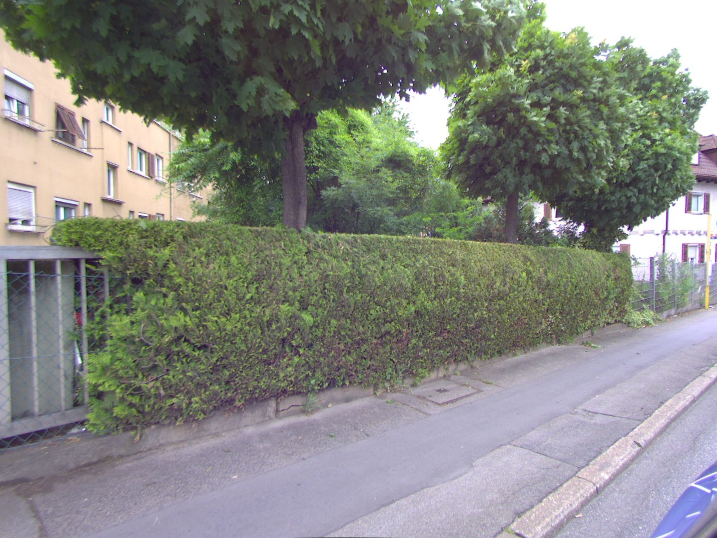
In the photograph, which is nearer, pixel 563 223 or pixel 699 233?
pixel 563 223

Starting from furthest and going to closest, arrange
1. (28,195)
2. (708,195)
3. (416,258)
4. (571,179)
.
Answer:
1. (708,195)
2. (28,195)
3. (571,179)
4. (416,258)

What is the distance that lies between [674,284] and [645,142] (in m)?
6.38

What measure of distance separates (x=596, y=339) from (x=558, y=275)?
198 cm

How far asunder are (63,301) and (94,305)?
18 centimetres

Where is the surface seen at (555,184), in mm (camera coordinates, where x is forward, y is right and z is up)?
(6900, 3017, 1250)

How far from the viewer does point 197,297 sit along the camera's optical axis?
3.14 metres

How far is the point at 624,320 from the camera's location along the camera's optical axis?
1008cm

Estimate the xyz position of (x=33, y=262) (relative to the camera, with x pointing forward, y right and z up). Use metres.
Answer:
(2.72, -2.02, 0.04)

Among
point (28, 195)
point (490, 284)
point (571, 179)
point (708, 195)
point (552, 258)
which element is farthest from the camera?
point (708, 195)

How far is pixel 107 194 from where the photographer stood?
18.7m

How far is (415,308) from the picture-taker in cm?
475

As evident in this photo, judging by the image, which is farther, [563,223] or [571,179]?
[563,223]

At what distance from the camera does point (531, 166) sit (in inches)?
258

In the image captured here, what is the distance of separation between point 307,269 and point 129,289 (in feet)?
4.60

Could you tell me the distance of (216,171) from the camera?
10.8m

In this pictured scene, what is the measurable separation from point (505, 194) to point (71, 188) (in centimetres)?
1438

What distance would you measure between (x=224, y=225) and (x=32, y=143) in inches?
521

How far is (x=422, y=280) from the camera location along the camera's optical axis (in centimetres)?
484

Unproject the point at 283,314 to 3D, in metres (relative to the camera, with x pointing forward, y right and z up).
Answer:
(3.63, -0.61, -0.36)

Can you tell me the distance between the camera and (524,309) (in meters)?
6.46

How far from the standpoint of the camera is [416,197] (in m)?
12.7

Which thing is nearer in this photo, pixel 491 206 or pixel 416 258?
pixel 416 258
